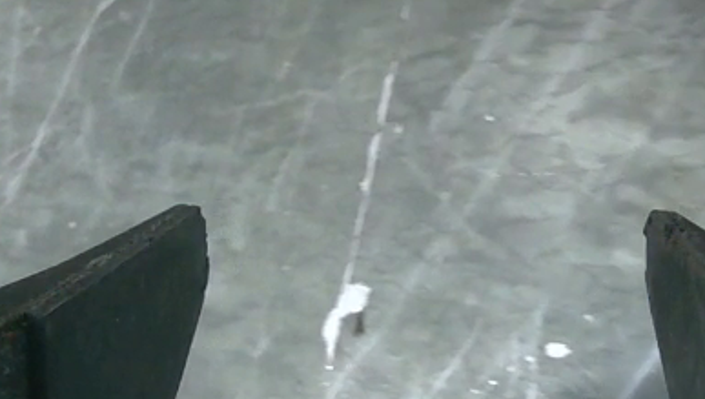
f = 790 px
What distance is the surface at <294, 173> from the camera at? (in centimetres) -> It's 31.9 centimeters away.
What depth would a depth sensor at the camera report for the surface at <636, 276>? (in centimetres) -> Roughly 24.7 centimeters.
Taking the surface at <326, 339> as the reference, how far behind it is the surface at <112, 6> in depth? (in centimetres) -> Around 6.6 centimeters deeper.
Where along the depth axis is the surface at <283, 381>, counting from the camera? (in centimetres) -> Close to 32.0 centimeters.
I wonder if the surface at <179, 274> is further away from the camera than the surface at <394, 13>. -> no
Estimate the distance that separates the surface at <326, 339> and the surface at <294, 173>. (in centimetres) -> Estimated: 6.5 centimeters.
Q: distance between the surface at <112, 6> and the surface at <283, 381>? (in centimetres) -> Looks like 18.9 centimeters.
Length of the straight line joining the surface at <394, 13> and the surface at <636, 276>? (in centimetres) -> Roughly 13.1 centimeters.
